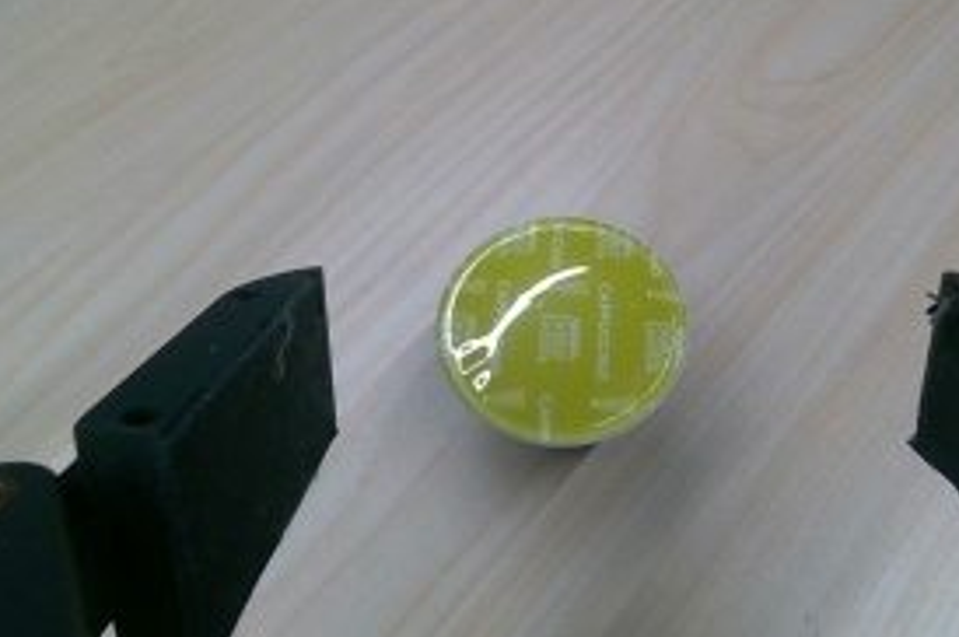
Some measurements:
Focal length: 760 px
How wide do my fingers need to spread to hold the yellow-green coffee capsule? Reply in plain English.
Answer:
2.0 inches, roughly.
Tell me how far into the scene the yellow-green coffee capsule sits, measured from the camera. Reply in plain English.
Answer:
Roughly 6.2 inches from the viewpoint.
